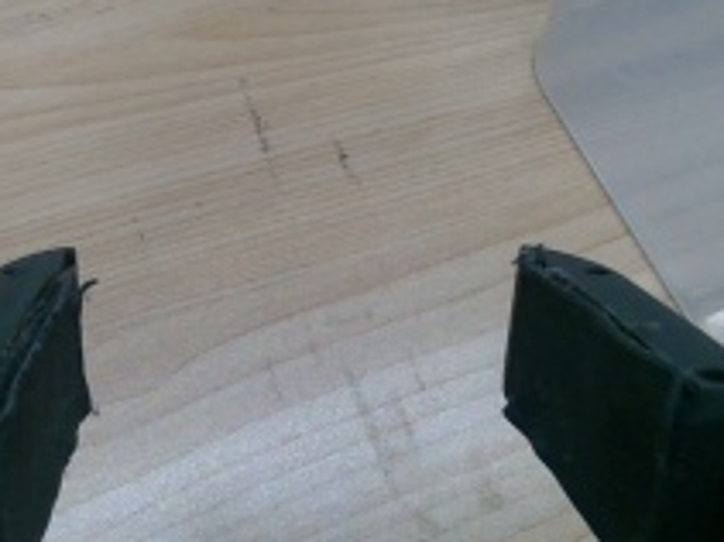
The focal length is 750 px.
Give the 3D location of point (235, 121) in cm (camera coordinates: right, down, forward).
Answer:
(-4.0, -4.6, 22.7)

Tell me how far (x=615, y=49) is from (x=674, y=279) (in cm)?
6.1

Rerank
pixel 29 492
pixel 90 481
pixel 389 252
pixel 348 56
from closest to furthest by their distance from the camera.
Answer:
pixel 29 492 → pixel 90 481 → pixel 389 252 → pixel 348 56

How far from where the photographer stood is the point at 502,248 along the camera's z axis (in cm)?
21.6

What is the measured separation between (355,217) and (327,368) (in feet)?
0.150

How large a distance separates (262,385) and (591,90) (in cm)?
12.0

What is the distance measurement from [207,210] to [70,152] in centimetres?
4.9

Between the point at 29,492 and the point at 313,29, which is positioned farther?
the point at 313,29

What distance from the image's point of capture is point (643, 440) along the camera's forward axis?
82 mm

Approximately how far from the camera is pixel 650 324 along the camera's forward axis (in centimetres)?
8.6

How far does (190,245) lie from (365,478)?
0.259 ft

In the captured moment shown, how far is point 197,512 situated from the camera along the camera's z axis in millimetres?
178

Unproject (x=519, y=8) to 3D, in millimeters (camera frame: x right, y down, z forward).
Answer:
(50, -86, 254)

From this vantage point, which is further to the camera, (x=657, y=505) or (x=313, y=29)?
(x=313, y=29)

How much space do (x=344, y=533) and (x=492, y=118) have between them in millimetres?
128

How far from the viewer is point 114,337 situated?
0.638 ft

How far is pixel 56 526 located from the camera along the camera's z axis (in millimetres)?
173

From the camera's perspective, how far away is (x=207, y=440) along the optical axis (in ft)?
0.610

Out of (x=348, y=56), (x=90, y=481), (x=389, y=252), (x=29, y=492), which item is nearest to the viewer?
(x=29, y=492)

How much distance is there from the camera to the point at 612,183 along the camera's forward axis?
0.221 m

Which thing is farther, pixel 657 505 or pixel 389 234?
pixel 389 234

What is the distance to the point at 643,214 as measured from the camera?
0.700 feet

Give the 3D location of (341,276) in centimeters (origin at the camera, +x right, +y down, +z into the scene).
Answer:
(-0.7, 0.1, 20.8)
